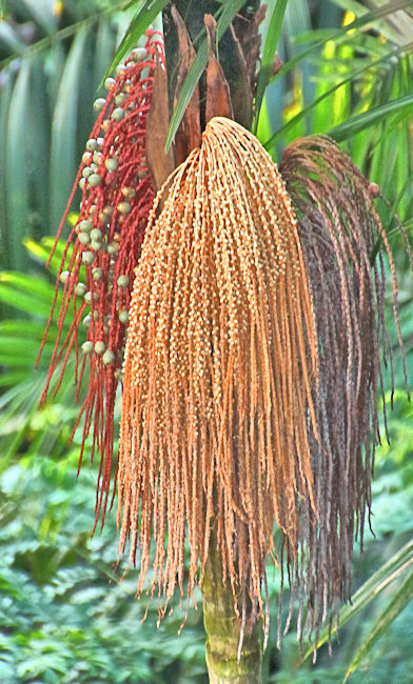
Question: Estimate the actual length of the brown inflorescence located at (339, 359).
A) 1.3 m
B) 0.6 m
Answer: B

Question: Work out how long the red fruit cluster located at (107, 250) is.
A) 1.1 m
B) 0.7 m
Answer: B

